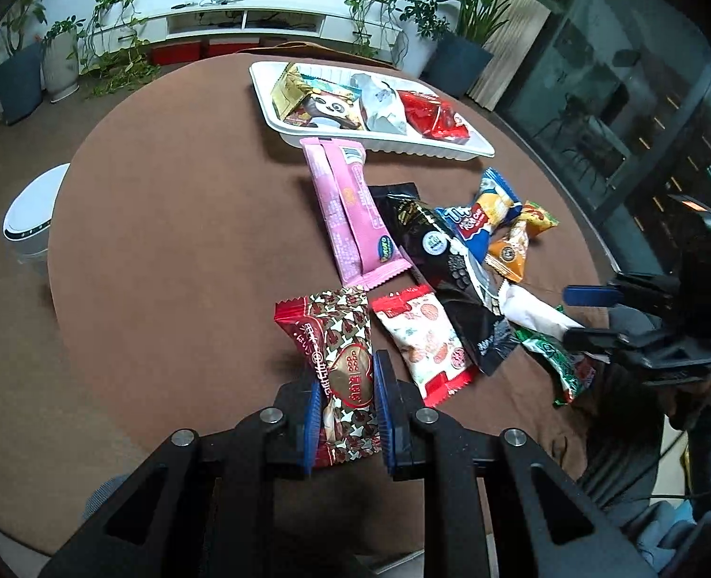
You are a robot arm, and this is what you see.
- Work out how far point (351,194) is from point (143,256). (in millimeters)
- 162mm
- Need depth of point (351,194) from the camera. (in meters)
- 0.221m
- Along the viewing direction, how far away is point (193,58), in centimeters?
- 138.6cm
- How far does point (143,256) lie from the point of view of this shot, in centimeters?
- 16.3cm
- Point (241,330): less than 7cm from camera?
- no
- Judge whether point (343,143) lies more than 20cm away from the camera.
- yes
